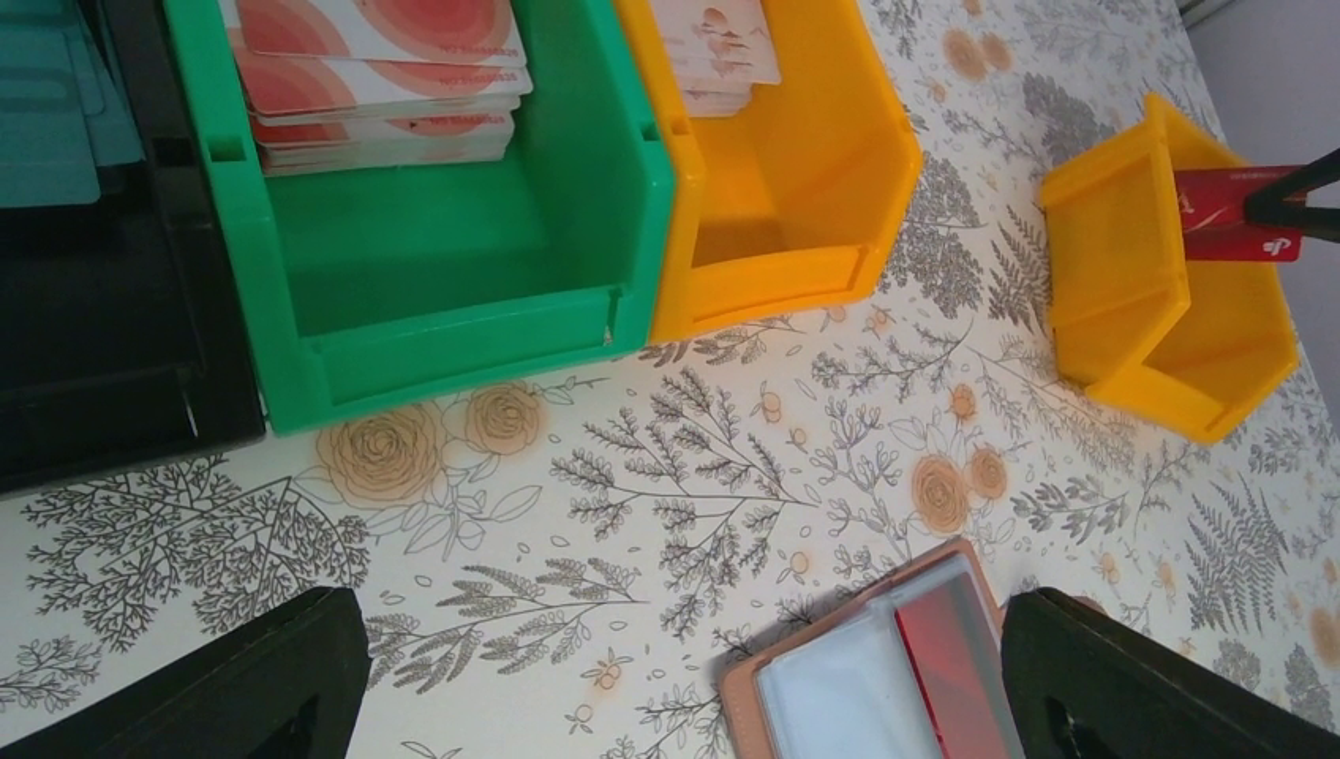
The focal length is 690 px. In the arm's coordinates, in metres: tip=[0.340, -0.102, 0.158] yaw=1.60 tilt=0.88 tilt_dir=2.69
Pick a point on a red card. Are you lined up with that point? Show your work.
Red card: pixel (1220, 237)
Where the gripper would land if lowered straight down: (462, 612)
Gap right in the picture ~ 0.389 m
Gap up in the picture ~ 0.197 m
Picture right, in the arm's axes = (cos(yaw), sin(yaw)) = (cos(1.60), sin(1.60)) = (-0.029, 1.000)
Picture up, in the arm's axes = (-sin(yaw), cos(yaw)) = (-1.000, -0.029)
Move = gap right * picture right + gap up * picture up = 0.389 * (-0.029, 1.000) + 0.197 * (-1.000, -0.029) = (-0.208, 0.383) m
New position = tip + move = (0.340, -0.102) + (-0.208, 0.383) = (0.132, 0.281) m
Distance to move = sqrt((-0.208)**2 + 0.383**2) = 0.436 m
Lined up (within 0.02 m)? 0.436 >= 0.02, so no
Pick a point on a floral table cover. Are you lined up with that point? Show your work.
Floral table cover: pixel (593, 522)
Where the gripper would land if lowered straight down: (462, 612)
Gap right in the picture ~ 0.045 m
Gap up in the picture ~ 0.031 m
Picture right, in the arm's axes = (cos(yaw), sin(yaw)) = (cos(1.60), sin(1.60)) = (-0.029, 1.000)
Picture up, in the arm's axes = (-sin(yaw), cos(yaw)) = (-1.000, -0.029)
Move = gap right * picture right + gap up * picture up = 0.045 * (-0.029, 1.000) + 0.031 * (-1.000, -0.029) = (-0.032, 0.044) m
New position = tip + move = (0.340, -0.102) + (-0.032, 0.044) = (0.308, -0.058) m
Distance to move = sqrt((-0.032)**2 + 0.044**2) = 0.054 m
Lined up (within 0.02 m)? 0.054 >= 0.02, so no
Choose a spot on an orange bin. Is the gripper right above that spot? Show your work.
Orange bin: pixel (797, 169)
Where the gripper would land if lowered straight down: (462, 612)
Gap right in the picture ~ 0.129 m
Gap up in the picture ~ 0.191 m
Picture right, in the arm's axes = (cos(yaw), sin(yaw)) = (cos(1.60), sin(1.60)) = (-0.029, 1.000)
Picture up, in the arm's axes = (-sin(yaw), cos(yaw)) = (-1.000, -0.029)
Move = gap right * picture right + gap up * picture up = 0.129 * (-0.029, 1.000) + 0.191 * (-1.000, -0.029) = (-0.195, 0.123) m
New position = tip + move = (0.340, -0.102) + (-0.195, 0.123) = (0.145, 0.021) m
Distance to move = sqrt((-0.195)**2 + 0.123**2) = 0.231 m
Lined up (within 0.02 m)? 0.231 >= 0.02, so no
